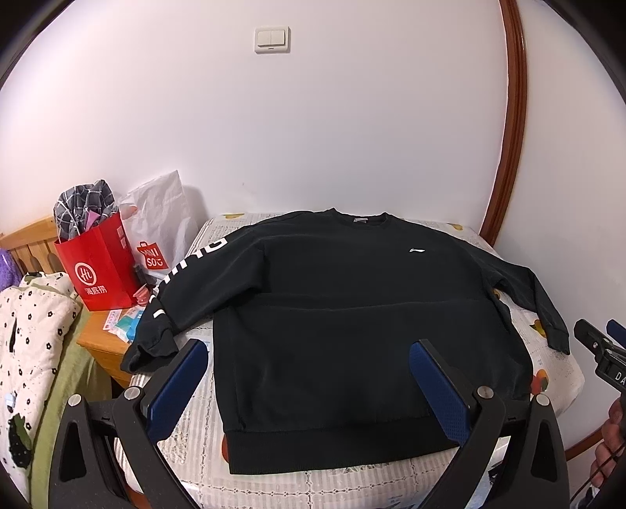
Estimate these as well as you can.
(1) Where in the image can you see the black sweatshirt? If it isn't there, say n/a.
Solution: (x=344, y=313)
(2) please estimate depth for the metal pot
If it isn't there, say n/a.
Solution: n/a
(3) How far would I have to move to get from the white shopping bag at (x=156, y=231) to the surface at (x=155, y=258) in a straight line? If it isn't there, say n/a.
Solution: Around 8.7 centimeters, point to point.
